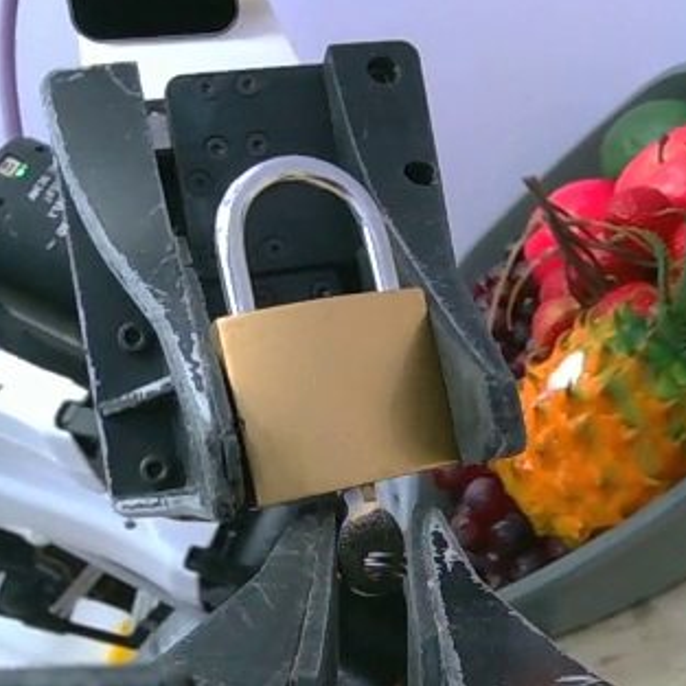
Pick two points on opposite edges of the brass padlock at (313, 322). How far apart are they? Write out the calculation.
Real size ≈ 3.6 cm
Edge pixels: (217, 346), (423, 296)
Apparent size = √((423 − 217)² + (346 − 296)²) = 212 px
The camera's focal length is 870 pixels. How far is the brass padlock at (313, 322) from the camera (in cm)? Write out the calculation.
Depth = focal length × real size ÷ apparent size = 870 × 3.6 ÷ 212 = 14.8 cm
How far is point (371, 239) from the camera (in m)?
0.166
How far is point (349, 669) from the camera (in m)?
0.489
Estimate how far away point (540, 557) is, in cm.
41.8
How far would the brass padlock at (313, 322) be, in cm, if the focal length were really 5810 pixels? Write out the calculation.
Depth = focal length × real size ÷ apparent size = 5810 × 3.6 ÷ 212 = 98.7 cm
